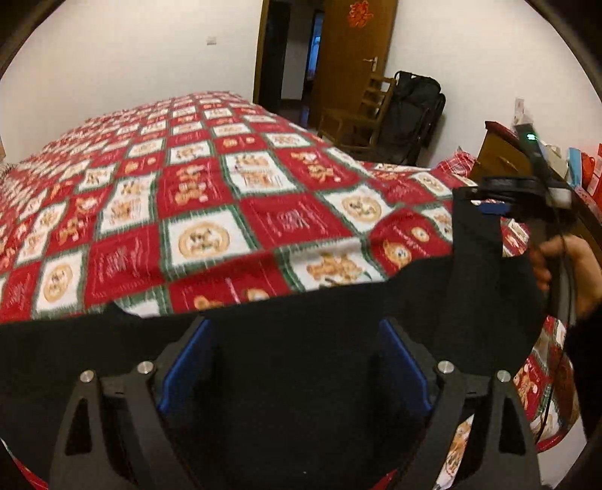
1. Determine the distance from the spot at [285, 247] to the black pants at [301, 339].
~0.087 meters
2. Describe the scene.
A bed covered with a red, white and green patterned blanket fills much of a white-walled room, with black fabric spread along its near edge. Two dark gripper jaws with blue pads are in the foreground, and a hand holds another dark device on the right. In the background are an open wooden door and a wooden chair with a black backpack.
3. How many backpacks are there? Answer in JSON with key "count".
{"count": 1}
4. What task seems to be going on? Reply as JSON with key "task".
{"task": "handling or folding a black garment on a bed"}
